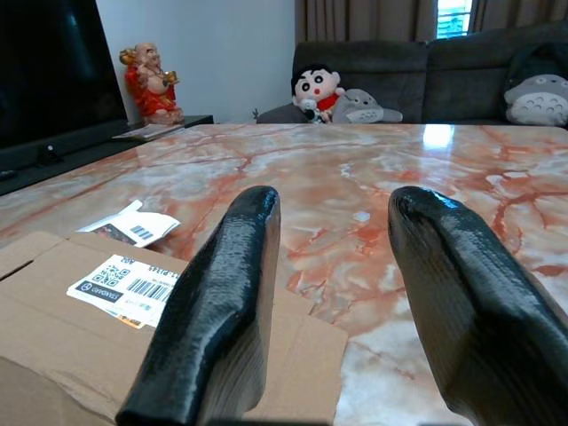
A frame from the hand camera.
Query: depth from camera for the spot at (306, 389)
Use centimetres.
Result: 21 cm
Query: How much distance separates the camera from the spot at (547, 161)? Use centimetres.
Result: 53 cm
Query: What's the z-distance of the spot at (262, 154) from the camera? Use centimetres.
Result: 69 cm
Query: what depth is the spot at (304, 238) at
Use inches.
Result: 15 in
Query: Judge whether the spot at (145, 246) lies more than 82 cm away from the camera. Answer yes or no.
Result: No
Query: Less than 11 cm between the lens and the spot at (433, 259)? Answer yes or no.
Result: Yes
